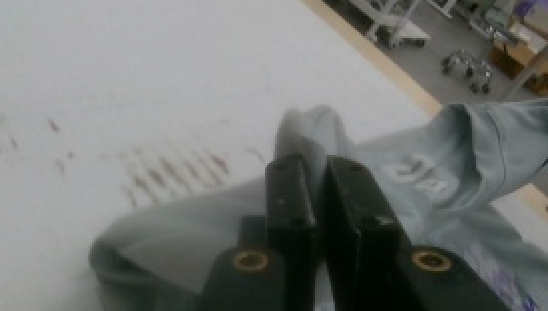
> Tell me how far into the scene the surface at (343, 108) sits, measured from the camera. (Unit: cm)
40.7
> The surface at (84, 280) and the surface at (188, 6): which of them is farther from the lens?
surface at (188, 6)
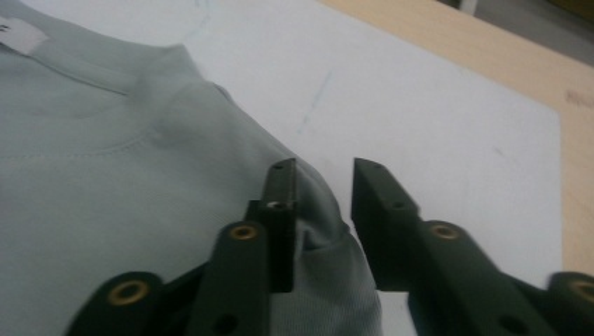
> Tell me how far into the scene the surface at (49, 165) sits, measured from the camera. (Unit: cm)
9.3
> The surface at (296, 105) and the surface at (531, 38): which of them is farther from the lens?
surface at (531, 38)
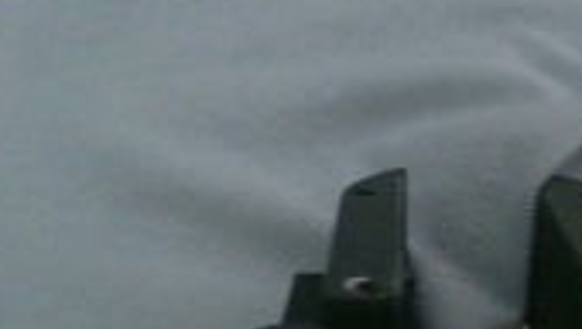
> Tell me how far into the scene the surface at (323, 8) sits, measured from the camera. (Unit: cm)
14.2
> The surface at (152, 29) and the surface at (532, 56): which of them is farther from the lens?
surface at (152, 29)
